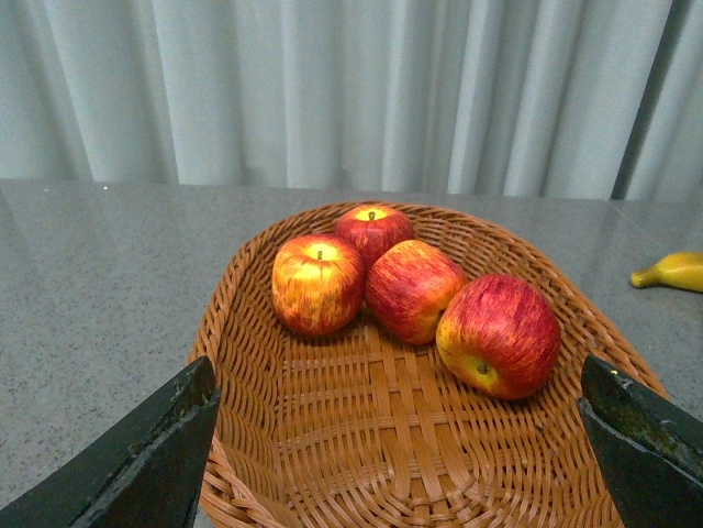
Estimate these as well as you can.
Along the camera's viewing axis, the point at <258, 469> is 0.203 metres out.
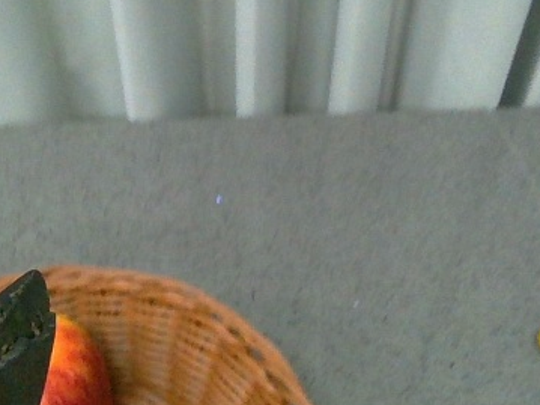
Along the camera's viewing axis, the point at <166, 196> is 0.469 metres out.
